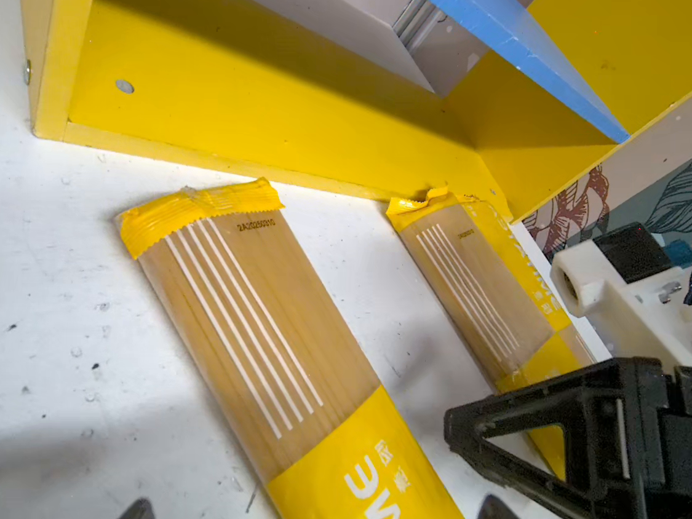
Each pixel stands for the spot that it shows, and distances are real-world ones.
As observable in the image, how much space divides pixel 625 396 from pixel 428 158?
0.32 m

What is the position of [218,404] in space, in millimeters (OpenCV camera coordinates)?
(-56, 59, 174)

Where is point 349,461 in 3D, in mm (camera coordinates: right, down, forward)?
(1, 76, 165)

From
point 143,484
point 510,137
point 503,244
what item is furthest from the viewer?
point 510,137

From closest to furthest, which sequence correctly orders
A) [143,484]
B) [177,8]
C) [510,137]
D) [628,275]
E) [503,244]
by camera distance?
1. [143,484]
2. [628,275]
3. [177,8]
4. [503,244]
5. [510,137]

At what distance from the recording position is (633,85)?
458mm

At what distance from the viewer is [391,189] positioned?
0.36 m

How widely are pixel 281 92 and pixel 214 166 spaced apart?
110 mm

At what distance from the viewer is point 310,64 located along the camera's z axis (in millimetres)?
391

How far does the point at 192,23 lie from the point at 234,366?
251 mm

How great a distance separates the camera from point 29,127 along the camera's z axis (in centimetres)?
18.7

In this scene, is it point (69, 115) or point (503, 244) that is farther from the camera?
point (503, 244)

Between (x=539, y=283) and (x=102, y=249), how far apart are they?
0.37 meters

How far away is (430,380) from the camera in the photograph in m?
0.28

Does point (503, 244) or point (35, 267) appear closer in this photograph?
point (35, 267)

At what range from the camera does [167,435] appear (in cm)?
15.5

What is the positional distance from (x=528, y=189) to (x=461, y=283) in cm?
25.7

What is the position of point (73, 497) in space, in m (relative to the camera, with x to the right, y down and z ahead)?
(-0.090, 0.073, 0.127)

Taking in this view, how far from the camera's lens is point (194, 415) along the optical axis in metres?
0.17

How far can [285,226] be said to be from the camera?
22.4 cm

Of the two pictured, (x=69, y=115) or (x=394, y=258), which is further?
(x=394, y=258)

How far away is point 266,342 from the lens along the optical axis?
175mm

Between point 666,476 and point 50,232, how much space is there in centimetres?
25.8
